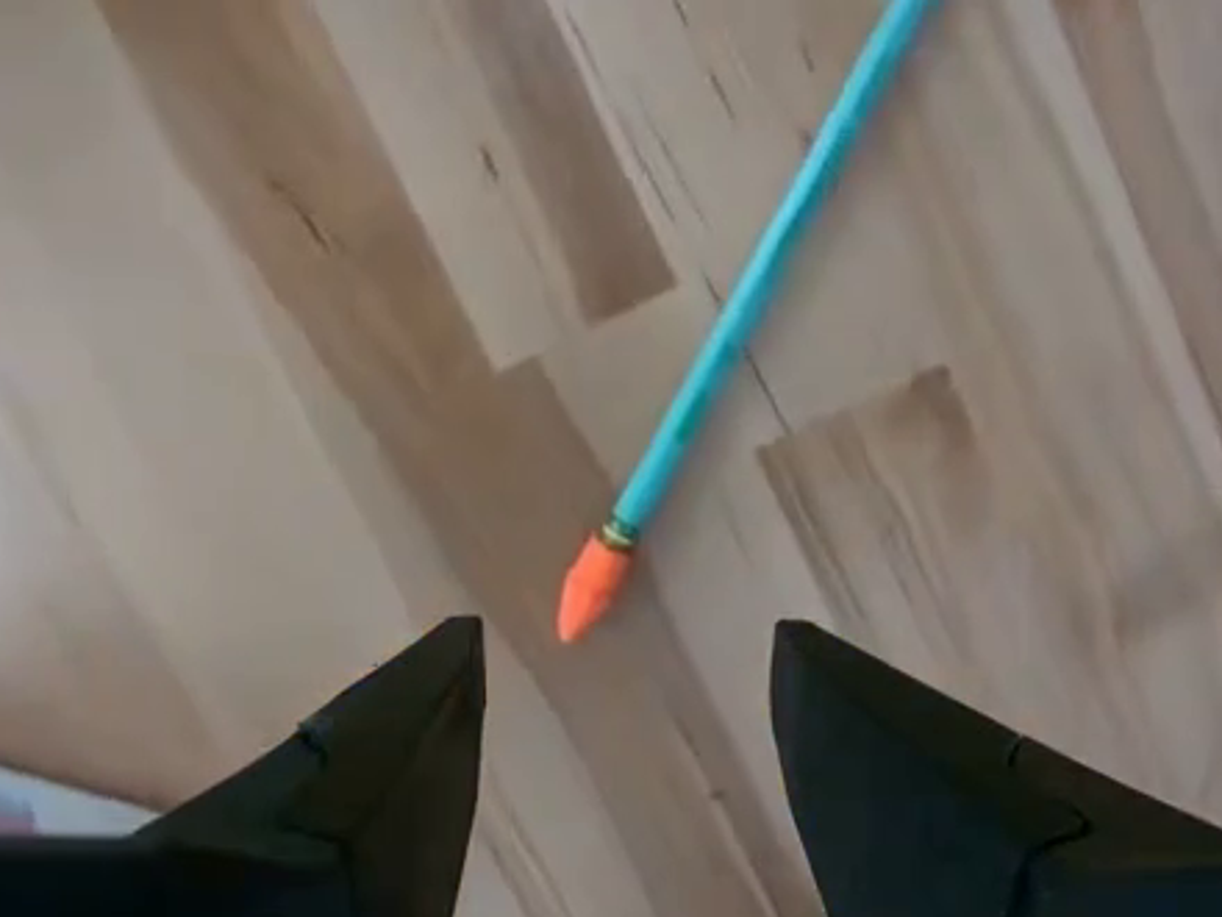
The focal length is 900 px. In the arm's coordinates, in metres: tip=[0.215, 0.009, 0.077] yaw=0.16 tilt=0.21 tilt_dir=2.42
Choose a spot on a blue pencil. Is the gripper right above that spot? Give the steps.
Blue pencil: pixel (601, 568)
Where the gripper would land: (666, 517)
Error right in the picture ~ -0.014 m
Error up in the picture ~ -0.010 m
Picture right, in the arm's axes = (cos(yaw), sin(yaw)) = (cos(0.16), sin(0.16)) = (0.987, 0.159)
Picture up, in the arm's axes = (-sin(yaw), cos(yaw)) = (-0.159, 0.987)
Move = error right * picture right + error up * picture up = -0.014 * (0.987, 0.159) + (-0.010) * (-0.159, 0.987) = (-0.012, -0.012) m
New position = tip + move = (0.215, 0.009) + (-0.012, -0.012) = (0.203, -0.003) m
Distance to move = sqrt((-0.012)**2 + (-0.012)**2) = 0.017 m
Lined up (within 0.02 m)? 0.017 < 0.02, so yes
